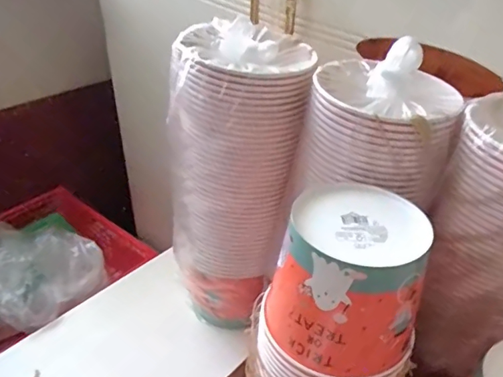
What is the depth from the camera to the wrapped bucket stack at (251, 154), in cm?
67.5
